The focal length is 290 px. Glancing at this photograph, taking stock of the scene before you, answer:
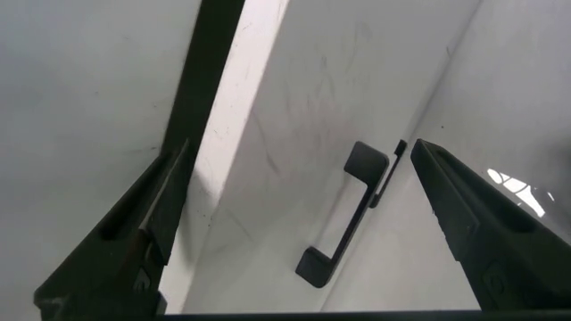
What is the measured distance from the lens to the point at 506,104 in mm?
443

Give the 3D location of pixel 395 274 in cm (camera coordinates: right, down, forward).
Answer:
(20.8, 20.7, 52.9)

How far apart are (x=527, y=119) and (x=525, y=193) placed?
112 millimetres

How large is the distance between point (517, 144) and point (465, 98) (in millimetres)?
104

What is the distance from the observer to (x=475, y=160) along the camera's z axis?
463mm

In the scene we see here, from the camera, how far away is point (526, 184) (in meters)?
0.428

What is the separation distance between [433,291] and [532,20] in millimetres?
460

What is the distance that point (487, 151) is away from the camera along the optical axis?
0.455 metres

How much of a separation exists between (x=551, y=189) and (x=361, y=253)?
31.3cm

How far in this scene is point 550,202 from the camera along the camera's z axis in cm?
41.3

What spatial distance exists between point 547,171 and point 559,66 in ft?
0.504

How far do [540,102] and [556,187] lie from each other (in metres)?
0.127

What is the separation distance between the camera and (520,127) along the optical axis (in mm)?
434

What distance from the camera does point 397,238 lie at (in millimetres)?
527

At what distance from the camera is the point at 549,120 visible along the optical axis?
1.364 feet

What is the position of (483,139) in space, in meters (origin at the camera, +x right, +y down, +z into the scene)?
(0.322, -0.037, 0.459)

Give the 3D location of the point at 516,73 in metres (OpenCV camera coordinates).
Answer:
(0.359, -0.137, 0.437)

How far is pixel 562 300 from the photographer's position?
0.197 feet
